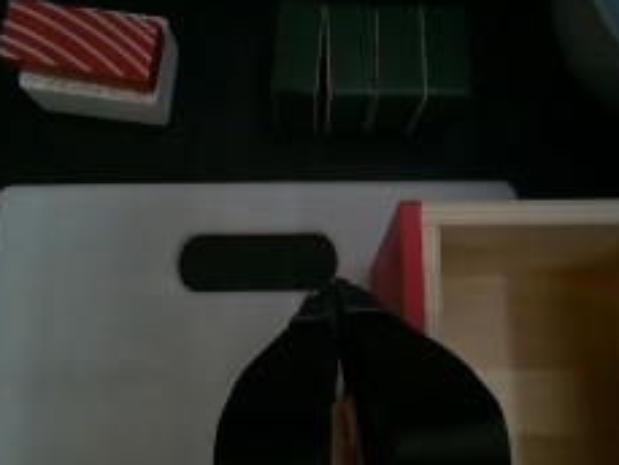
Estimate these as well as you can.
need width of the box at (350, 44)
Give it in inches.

approx. 0.8 inches

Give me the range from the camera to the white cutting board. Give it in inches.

approx. 8.0 inches

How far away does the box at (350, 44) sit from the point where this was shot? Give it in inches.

approx. 7.7 inches

